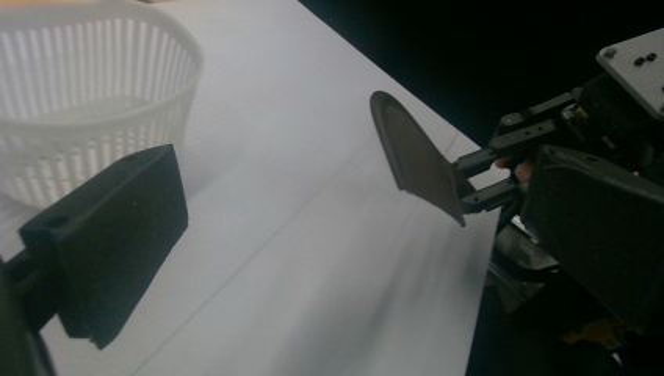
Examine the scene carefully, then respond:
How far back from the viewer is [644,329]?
0.060 m

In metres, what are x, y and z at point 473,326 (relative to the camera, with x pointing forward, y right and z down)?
(0.326, 0.137, 0.133)

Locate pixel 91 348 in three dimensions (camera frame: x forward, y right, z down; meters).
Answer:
(0.189, -0.135, 0.090)

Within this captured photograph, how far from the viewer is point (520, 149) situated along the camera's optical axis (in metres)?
0.255

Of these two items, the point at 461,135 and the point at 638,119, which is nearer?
the point at 638,119

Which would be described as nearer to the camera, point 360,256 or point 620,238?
point 620,238

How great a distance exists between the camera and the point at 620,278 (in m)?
0.064

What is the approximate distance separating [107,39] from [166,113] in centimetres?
9.2

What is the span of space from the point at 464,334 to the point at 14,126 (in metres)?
0.353

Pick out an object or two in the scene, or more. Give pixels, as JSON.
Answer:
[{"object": "comb", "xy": [415, 162]}]

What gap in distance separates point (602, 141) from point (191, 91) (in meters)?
0.280

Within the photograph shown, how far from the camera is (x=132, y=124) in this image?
0.185m

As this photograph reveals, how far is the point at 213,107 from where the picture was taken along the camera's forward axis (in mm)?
343

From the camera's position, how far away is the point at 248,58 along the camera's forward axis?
417 mm

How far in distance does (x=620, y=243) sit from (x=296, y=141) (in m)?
0.323

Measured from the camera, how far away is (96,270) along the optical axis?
58 millimetres

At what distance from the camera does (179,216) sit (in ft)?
0.277

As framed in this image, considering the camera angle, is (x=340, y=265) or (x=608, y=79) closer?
(x=608, y=79)
